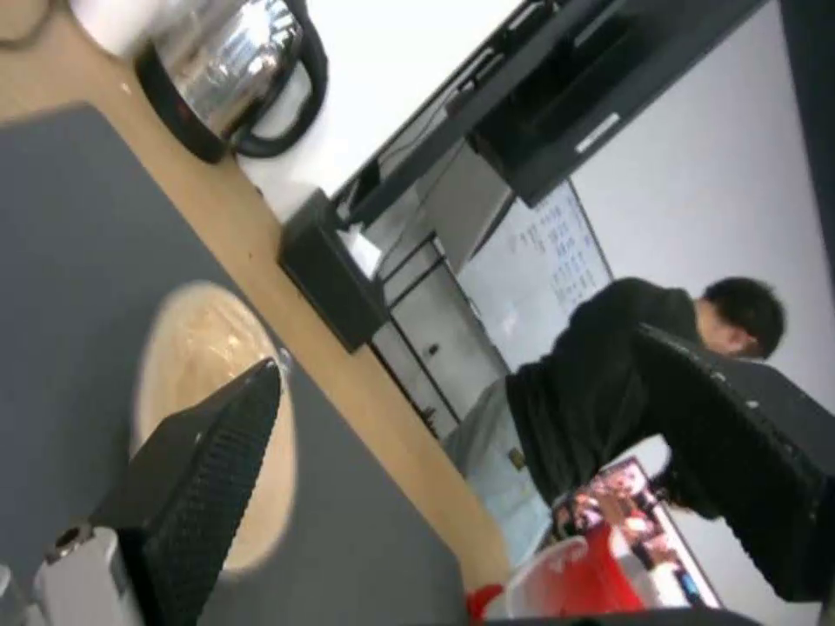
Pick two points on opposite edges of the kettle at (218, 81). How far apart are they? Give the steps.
Actual size ≈ 25.9 cm
Opposite edges: (139, 81), (327, 81)
Size in pixels = 327 − 139 = 188 px
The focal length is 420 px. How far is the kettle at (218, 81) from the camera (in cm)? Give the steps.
Distance from the camera = focal length × actual size ÷ size in pixels = 420 × 25.9 ÷ 188 = 57.9 cm
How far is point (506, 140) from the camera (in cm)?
81.8
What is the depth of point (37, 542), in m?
0.247
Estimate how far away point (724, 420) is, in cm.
8.6
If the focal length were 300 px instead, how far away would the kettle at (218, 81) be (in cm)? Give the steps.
Distance from the camera = focal length × actual size ÷ size in pixels = 300 × 25.9 ÷ 188 = 41.3 cm
